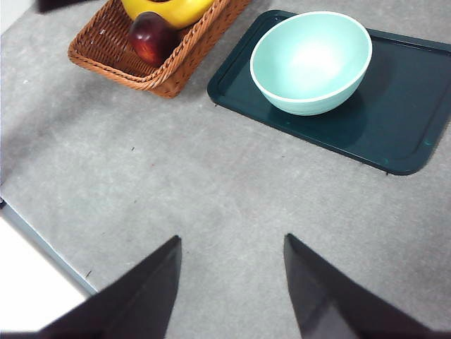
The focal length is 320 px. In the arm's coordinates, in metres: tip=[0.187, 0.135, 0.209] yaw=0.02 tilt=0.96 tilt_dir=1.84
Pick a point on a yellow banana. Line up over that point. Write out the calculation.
Yellow banana: at (170, 10)
Where the gripper would land: (301, 310)
Offset right in the image ≈ -0.130 m
Offset up in the image ≈ 0.379 m
Image right, in the arm's axes = (cos(yaw), sin(yaw)) = (cos(0.02), sin(0.02)) = (1.000, 0.020)
Image up, in the arm's axes = (-sin(yaw), cos(yaw)) = (-0.020, 1.000)
Move = offset right · image right + offset up · image up = -0.130 · (1.000, 0.020) + 0.379 · (-0.020, 1.000) = (-0.138, 0.376) m
Goal = tip + move = (0.187, 0.135) + (-0.138, 0.376) = (0.049, 0.511) m
Distance to move = √((-0.138)² + 0.376²) = 0.401 m
Lined up before moving (within 0.02 m)? 0.401 ≥ 0.02, so no
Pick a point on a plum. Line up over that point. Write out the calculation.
Plum: at (151, 39)
Where the gripper would land: (301, 310)
Offset right in the image ≈ -0.145 m
Offset up in the image ≈ 0.312 m
Image right, in the arm's axes = (cos(yaw), sin(yaw)) = (cos(0.02), sin(0.02)) = (1.000, 0.020)
Image up, in the arm's axes = (-sin(yaw), cos(yaw)) = (-0.020, 1.000)
Move = offset right · image right + offset up · image up = -0.145 · (1.000, 0.020) + 0.312 · (-0.020, 1.000) = (-0.151, 0.309) m
Goal = tip + move = (0.187, 0.135) + (-0.151, 0.309) = (0.036, 0.444) m
Distance to move = √((-0.151)² + 0.309²) = 0.344 m
Lined up before moving (within 0.02 m)? 0.344 ≥ 0.02, so no
